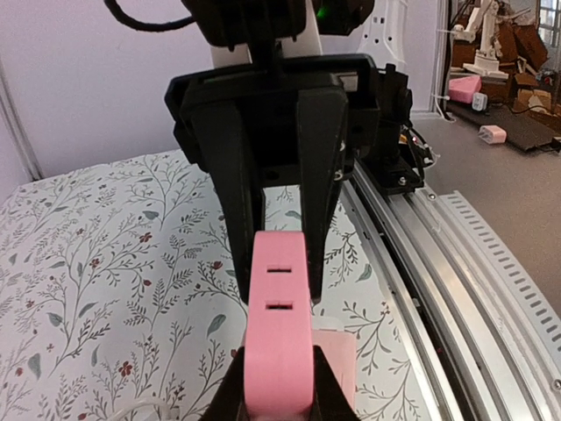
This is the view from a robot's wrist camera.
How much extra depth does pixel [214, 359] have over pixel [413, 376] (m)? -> 0.032 meters.
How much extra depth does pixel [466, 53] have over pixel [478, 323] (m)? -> 0.810 meters.
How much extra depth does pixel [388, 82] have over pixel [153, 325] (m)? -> 0.095 meters.
